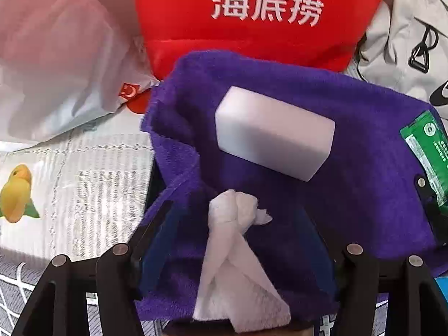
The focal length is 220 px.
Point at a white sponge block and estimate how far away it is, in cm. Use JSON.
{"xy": [272, 133], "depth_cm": 14.5}
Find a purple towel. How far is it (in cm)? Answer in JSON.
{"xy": [361, 192], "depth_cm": 18.2}
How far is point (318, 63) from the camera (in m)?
0.22
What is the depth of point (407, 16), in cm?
17.7
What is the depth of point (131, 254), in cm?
7.0
